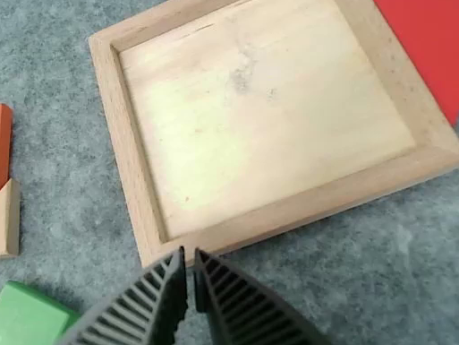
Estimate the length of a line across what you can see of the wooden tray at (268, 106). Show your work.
Physical size: about 11.7 cm
Edges: (116, 153), (403, 51)
Size in the image = sqrt((403 - 116)^2 + (153 - 51)^2) = 305 px
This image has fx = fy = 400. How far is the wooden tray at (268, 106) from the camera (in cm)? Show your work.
Distance = focal length * physical size / size in the image = 400 * 11.7 / 305 = 15.3 cm
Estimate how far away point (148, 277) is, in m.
0.116
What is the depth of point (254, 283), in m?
0.108
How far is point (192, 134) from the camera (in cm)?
16.7
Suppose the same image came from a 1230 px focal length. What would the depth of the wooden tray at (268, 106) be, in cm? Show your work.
Distance = focal length * physical size / size in the image = 1230 * 11.7 / 305 = 47.2 cm
